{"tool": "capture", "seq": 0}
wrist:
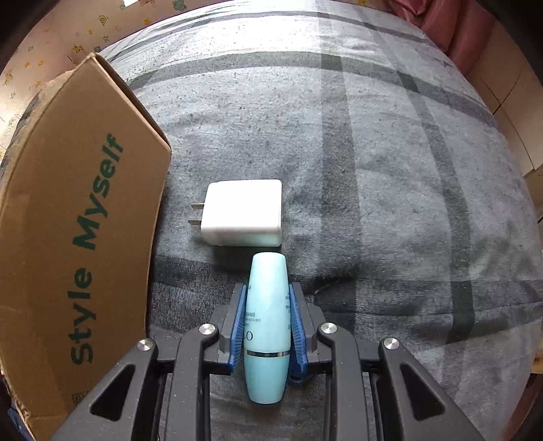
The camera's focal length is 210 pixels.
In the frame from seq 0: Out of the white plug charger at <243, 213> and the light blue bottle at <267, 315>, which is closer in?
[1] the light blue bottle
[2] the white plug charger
1
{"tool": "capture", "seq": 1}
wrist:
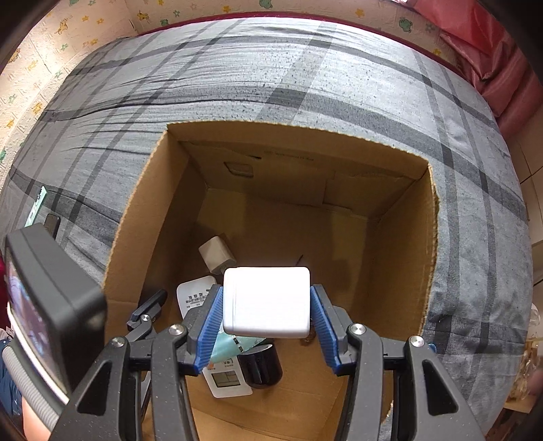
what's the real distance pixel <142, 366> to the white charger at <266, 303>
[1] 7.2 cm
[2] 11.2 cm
1
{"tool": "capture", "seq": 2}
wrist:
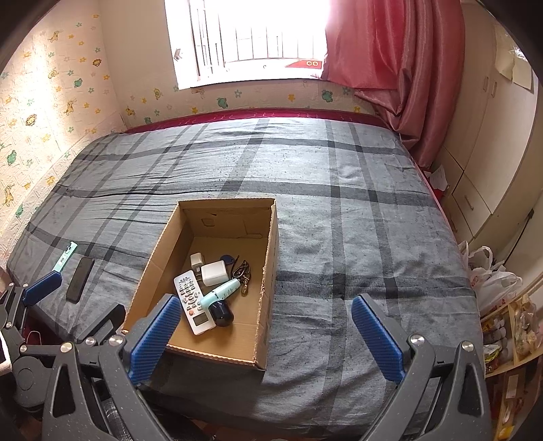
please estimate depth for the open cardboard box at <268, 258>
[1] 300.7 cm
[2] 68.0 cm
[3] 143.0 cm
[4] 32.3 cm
4
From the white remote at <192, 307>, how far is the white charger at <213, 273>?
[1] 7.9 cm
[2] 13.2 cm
1
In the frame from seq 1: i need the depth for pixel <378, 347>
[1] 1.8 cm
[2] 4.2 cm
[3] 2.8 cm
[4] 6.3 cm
4
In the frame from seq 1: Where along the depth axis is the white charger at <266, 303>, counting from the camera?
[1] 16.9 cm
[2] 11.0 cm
2
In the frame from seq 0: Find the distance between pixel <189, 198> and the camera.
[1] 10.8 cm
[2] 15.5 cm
2
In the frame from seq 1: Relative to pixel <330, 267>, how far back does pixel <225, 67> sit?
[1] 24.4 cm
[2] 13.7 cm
2
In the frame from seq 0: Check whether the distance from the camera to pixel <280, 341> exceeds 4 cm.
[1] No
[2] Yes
2
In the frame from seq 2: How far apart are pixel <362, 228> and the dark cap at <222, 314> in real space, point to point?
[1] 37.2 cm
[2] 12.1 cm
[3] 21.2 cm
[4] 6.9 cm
1
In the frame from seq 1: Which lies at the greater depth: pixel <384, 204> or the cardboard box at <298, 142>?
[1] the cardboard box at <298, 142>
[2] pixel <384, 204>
2
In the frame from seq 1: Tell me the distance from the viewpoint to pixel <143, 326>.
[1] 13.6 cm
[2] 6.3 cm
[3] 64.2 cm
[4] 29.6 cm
1
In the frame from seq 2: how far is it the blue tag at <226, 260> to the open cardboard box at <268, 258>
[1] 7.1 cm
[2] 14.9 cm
2
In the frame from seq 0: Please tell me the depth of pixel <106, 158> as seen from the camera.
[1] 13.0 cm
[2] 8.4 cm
2
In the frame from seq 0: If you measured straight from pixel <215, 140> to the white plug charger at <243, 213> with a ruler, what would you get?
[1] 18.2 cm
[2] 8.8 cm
2
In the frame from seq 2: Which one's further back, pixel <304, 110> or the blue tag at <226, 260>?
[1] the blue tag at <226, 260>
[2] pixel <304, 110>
2
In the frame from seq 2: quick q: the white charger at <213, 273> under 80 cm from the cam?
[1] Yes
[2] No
1
